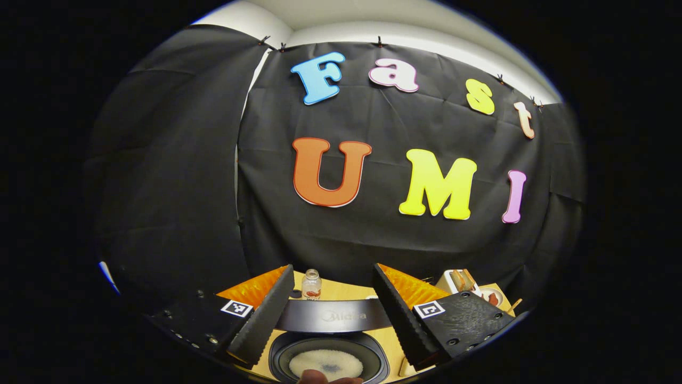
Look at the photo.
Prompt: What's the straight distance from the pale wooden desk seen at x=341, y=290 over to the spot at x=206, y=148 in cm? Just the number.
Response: 82.6

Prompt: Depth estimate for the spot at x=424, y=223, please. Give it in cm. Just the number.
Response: 61.5

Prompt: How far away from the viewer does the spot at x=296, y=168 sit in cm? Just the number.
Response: 66.3

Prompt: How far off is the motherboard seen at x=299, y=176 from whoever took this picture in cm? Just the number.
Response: motherboard not found

